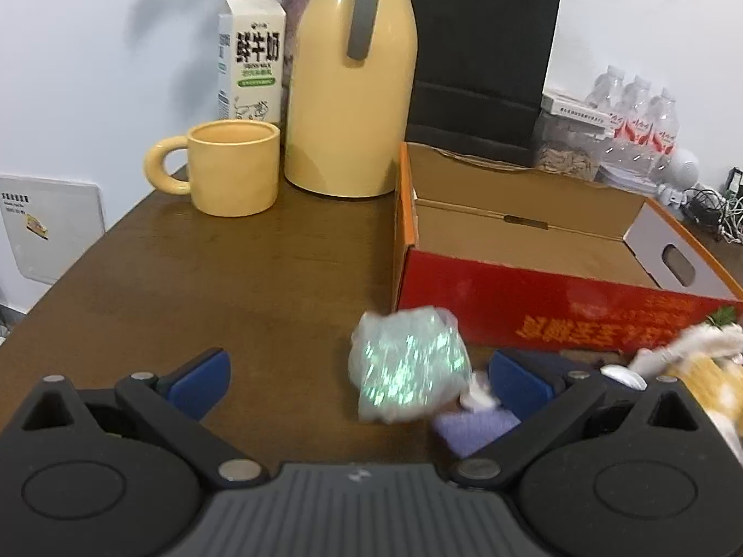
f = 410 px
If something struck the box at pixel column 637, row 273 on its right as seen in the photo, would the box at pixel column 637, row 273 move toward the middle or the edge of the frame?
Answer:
the middle
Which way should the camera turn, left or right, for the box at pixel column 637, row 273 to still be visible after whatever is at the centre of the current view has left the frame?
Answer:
right
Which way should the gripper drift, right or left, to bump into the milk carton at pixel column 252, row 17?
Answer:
left
